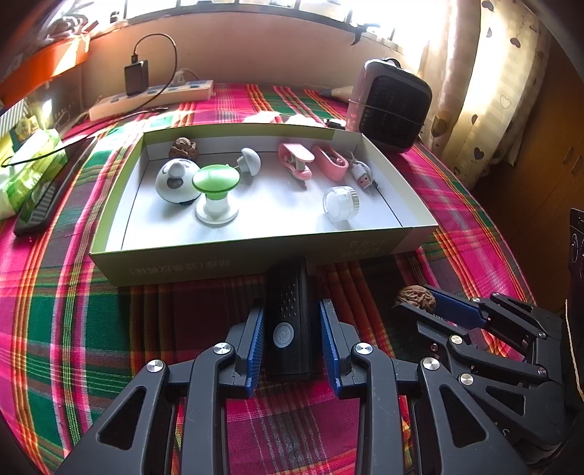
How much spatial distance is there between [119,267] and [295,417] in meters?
0.123

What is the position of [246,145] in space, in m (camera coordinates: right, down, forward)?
(-0.045, -0.104, 0.209)

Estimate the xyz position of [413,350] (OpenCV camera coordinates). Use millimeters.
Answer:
(84, 70, 127)

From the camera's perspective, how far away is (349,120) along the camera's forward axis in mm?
275

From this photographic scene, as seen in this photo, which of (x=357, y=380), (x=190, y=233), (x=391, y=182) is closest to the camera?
(x=357, y=380)

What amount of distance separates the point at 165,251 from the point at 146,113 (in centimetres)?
33.3

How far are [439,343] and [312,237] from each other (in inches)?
3.60

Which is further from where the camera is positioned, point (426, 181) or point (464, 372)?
point (426, 181)

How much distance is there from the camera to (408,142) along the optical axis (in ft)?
0.904

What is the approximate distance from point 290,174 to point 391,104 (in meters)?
0.183

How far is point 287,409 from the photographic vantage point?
9.6 centimetres

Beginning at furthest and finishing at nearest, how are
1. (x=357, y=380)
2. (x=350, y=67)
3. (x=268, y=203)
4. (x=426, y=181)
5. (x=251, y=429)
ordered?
1. (x=350, y=67)
2. (x=426, y=181)
3. (x=268, y=203)
4. (x=251, y=429)
5. (x=357, y=380)

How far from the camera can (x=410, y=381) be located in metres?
0.061

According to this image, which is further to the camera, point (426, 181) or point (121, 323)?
point (426, 181)

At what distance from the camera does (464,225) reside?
0.775 feet

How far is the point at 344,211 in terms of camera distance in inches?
6.41

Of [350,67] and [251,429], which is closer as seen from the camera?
[251,429]

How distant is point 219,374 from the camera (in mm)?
68

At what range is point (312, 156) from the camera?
0.189 metres

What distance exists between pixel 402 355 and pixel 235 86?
0.536m

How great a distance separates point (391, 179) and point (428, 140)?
0.361 metres

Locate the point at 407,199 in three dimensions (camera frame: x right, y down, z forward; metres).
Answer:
(0.106, -0.045, 0.183)

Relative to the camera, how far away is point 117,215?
12.0 cm
